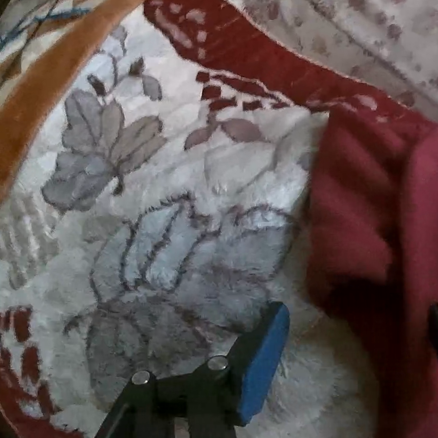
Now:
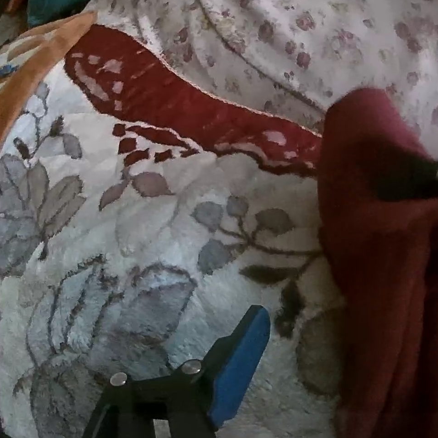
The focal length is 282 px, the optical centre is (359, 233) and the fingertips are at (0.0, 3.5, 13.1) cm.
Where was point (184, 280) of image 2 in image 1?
[290, 223]
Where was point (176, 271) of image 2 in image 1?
[282, 213]
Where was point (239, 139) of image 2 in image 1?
[331, 99]
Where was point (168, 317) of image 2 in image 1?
[275, 258]
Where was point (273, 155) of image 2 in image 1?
[366, 118]
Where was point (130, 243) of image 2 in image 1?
[223, 183]
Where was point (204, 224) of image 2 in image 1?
[310, 171]
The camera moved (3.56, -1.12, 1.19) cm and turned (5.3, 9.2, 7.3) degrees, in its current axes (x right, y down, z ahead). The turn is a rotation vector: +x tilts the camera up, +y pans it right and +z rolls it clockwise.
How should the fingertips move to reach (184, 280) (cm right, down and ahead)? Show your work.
Match in image 1: (290, 223)
Lens distortion: too large to triangulate
Depth ≈ 13.2 cm
Right of the camera ≈ -9.6 cm
Down from the camera ≈ 2.5 cm
Offset = (right, down, depth) − fingertips = (-9.6, 2.5, 13.2) − (0.0, 3.5, 13.1) = (-9.6, -1.0, 0.1) cm
Would closing now pinch that exact spot? no
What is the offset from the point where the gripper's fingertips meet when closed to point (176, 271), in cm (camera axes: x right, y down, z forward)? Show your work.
Match in image 1: (282, 213)
Lens distortion: too large to triangulate
Depth ≈ 13.1 cm
Right of the camera ≈ -10.1 cm
Down from the camera ≈ 2.1 cm
Offset = (right, down, depth) − fingertips = (-10.1, 2.1, 13.1) − (0.0, 3.5, 13.1) = (-10.1, -1.4, 0.0) cm
Would closing now pinch that exact spot? no
